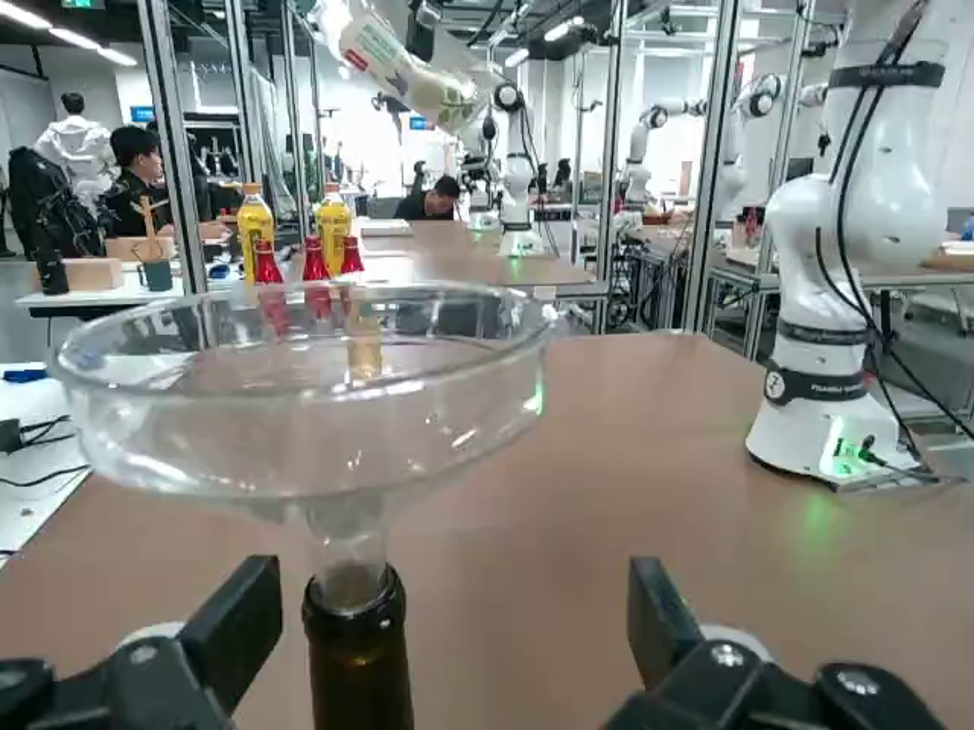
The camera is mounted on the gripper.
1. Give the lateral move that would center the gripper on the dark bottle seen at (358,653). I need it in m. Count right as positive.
-0.028
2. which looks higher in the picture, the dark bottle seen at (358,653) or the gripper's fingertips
the gripper's fingertips
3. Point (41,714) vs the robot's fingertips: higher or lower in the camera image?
lower
